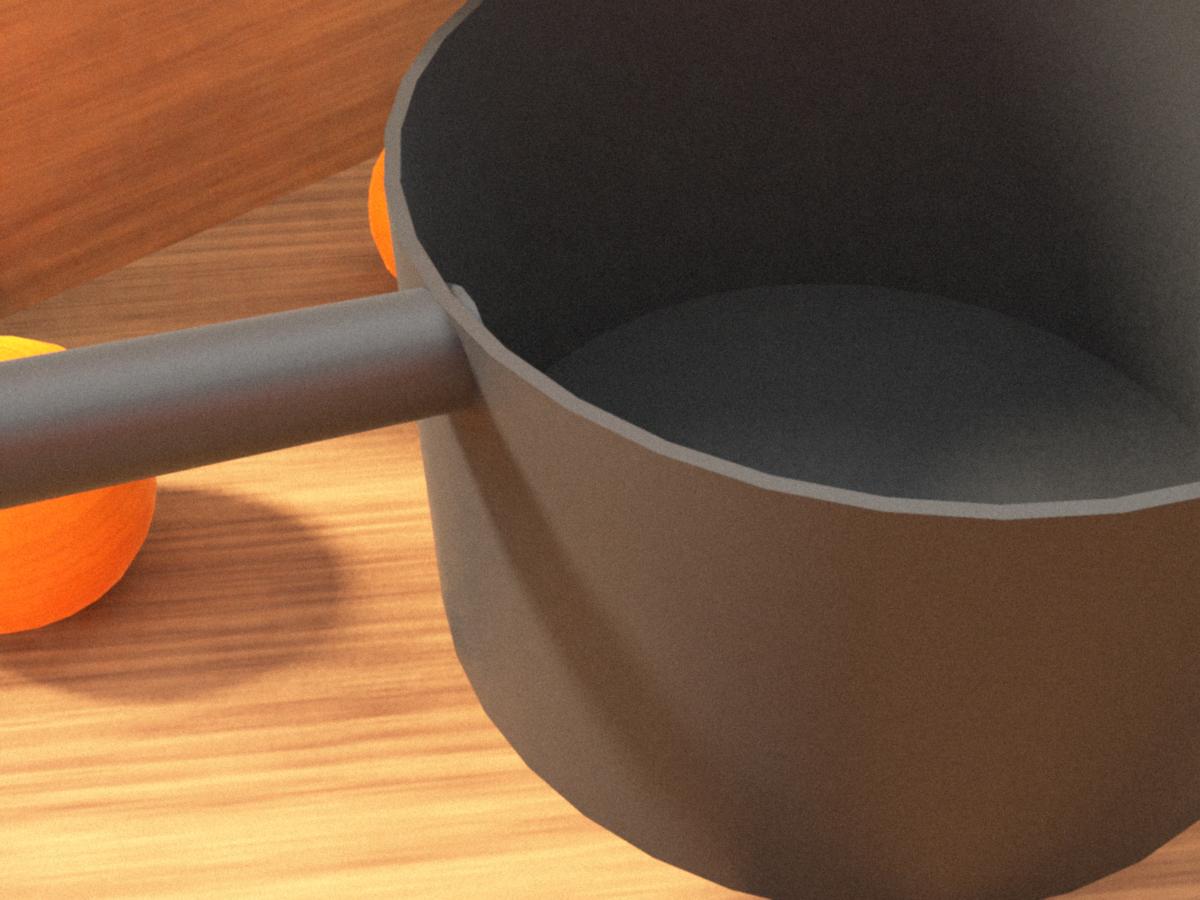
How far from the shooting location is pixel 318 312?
27.5 centimetres

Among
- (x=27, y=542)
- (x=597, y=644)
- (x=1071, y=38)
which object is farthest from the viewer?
(x=1071, y=38)

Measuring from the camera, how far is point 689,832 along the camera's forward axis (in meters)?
0.33

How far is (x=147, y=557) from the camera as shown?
0.40m

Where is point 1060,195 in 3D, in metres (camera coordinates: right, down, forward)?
(0.114, -0.063, 0.422)

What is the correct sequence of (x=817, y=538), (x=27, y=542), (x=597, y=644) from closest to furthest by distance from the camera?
1. (x=817, y=538)
2. (x=597, y=644)
3. (x=27, y=542)

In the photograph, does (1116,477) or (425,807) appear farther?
(1116,477)

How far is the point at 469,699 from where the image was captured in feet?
1.20

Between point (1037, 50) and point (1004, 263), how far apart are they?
0.06 metres

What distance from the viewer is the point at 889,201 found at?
443mm

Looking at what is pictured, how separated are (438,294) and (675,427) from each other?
0.15 meters

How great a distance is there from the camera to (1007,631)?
26.6 centimetres

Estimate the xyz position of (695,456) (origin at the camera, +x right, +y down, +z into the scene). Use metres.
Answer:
(0.014, 0.001, 0.256)

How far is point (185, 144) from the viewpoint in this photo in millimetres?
466

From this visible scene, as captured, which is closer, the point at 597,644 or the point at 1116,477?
the point at 597,644

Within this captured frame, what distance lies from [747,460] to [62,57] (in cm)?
19.9

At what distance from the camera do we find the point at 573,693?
1.043 feet

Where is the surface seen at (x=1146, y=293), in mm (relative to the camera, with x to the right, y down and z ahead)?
(135, -39, 419)

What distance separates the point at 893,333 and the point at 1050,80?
0.254 ft

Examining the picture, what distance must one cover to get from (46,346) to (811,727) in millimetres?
187

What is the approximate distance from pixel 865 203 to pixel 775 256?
2.8 cm

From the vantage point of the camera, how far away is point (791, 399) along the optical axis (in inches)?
16.91
